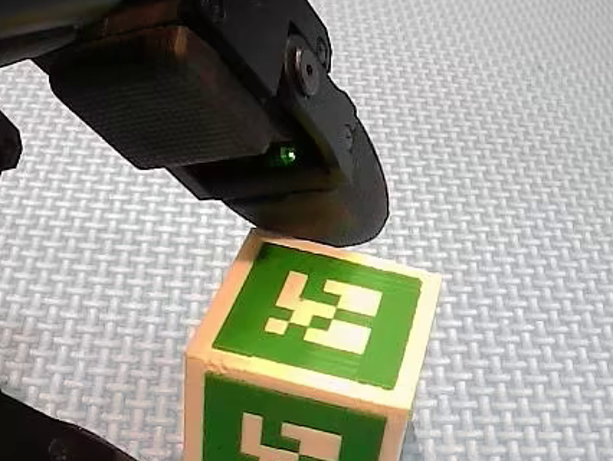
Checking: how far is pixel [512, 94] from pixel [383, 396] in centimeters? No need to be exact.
18
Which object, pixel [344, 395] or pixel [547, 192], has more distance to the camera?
pixel [547, 192]
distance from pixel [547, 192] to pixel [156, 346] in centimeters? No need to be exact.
11
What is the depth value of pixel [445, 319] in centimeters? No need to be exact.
20
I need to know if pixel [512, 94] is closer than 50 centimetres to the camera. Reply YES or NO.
YES
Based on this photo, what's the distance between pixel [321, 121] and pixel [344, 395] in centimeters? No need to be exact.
4
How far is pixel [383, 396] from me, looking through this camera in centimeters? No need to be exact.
13
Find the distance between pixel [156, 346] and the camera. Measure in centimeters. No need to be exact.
19
